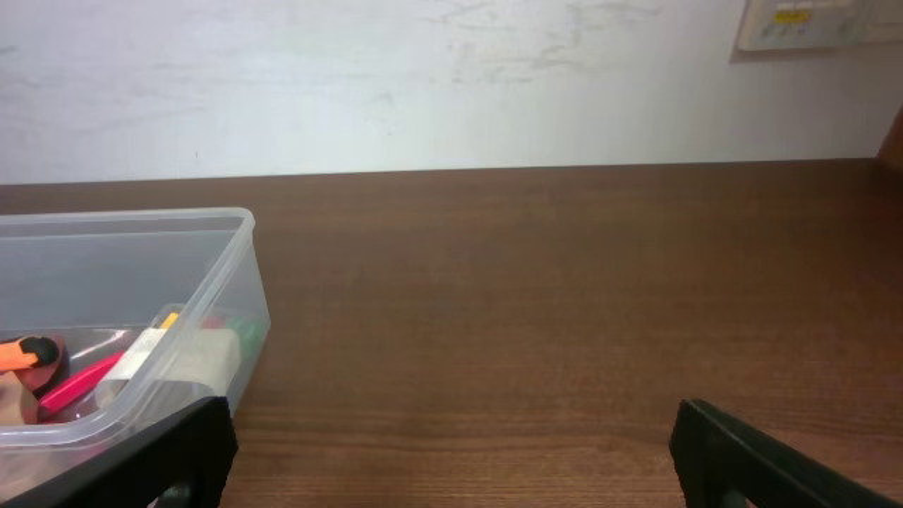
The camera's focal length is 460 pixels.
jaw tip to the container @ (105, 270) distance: 36.5 centimetres
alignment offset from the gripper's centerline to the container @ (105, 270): 26.4 centimetres left, then 8.6 centimetres down
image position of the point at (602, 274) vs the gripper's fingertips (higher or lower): higher
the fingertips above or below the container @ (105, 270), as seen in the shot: below
